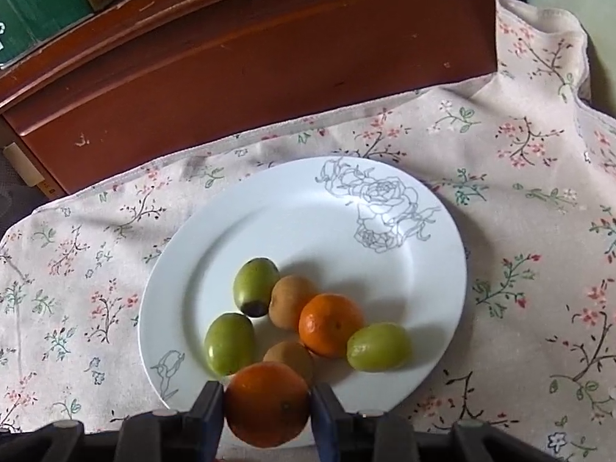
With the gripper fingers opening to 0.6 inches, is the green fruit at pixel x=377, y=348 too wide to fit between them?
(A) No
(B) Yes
(B)
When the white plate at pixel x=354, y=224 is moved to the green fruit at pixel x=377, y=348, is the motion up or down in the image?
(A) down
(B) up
(A)
